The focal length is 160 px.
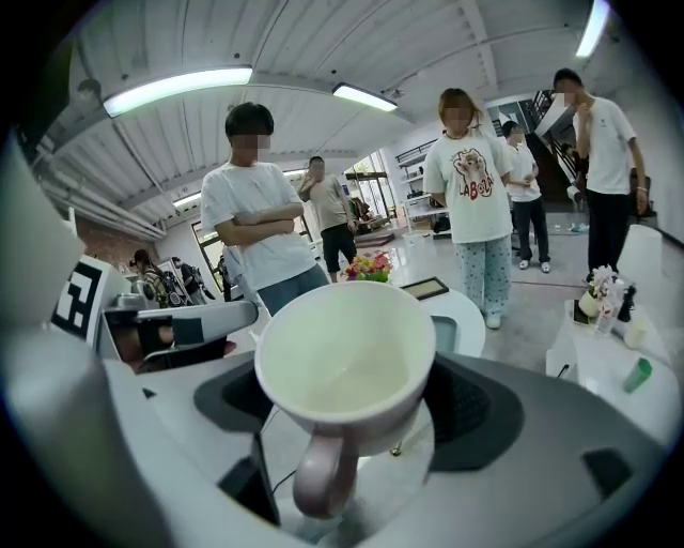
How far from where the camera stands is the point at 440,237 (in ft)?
10.21

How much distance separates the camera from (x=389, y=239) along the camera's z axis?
14.070 feet

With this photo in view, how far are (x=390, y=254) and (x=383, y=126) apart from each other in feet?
9.46

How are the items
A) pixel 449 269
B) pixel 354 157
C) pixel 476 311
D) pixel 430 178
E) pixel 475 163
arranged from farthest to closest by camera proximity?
pixel 354 157 → pixel 449 269 → pixel 430 178 → pixel 475 163 → pixel 476 311

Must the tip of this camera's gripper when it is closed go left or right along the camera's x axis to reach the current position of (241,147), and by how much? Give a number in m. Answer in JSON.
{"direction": "left", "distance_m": 0.427}

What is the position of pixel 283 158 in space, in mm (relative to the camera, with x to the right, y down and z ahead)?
(-1331, -2431, 2910)

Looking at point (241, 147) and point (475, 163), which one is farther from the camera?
point (475, 163)

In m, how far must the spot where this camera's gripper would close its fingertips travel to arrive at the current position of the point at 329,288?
0.05

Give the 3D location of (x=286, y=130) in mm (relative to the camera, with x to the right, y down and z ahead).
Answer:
(-1013, -2445, 2144)

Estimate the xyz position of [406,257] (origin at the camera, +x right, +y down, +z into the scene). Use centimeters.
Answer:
(109.3, -28.0, 281.4)

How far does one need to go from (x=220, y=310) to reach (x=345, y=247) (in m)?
1.87

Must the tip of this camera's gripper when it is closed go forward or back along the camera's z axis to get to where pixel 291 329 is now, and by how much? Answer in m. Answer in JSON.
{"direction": "back", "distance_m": 0.030}

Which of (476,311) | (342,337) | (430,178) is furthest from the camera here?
(430,178)

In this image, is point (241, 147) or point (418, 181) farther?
point (418, 181)

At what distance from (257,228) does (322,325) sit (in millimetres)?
679

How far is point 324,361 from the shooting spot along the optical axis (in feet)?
0.26

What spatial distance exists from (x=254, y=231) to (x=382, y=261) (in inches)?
20.56

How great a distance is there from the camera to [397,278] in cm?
221.3

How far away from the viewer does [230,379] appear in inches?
1.72

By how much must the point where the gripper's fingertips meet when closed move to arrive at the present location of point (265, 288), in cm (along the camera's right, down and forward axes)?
(-37.4, 2.0, 61.0)

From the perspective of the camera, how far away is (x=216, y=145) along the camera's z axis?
1690 mm

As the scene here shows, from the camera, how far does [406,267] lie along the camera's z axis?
2.43 meters

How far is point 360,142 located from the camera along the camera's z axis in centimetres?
342.1

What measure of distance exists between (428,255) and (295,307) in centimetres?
287.1

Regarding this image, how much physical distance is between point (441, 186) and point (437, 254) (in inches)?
77.47

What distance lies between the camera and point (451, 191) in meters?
0.73
